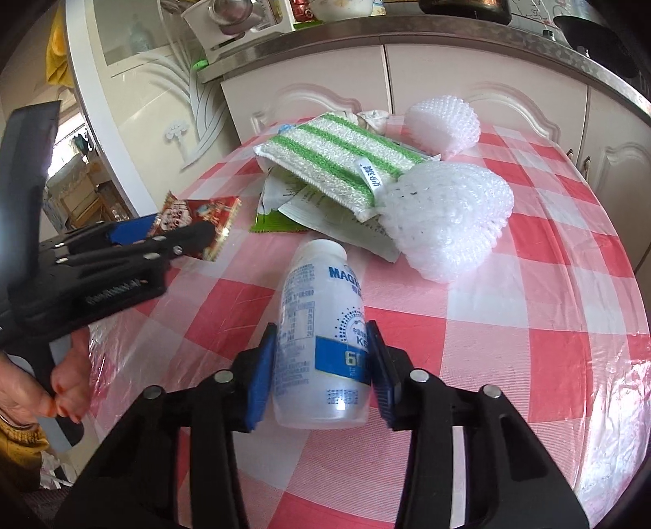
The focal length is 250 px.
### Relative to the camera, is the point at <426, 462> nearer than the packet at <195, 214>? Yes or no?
Yes.

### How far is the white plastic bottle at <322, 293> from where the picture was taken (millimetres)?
109

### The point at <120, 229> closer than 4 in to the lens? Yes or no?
No.

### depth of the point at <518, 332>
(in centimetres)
10.9

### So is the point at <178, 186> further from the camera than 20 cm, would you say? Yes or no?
Yes.

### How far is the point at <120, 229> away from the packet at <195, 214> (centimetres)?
6.6

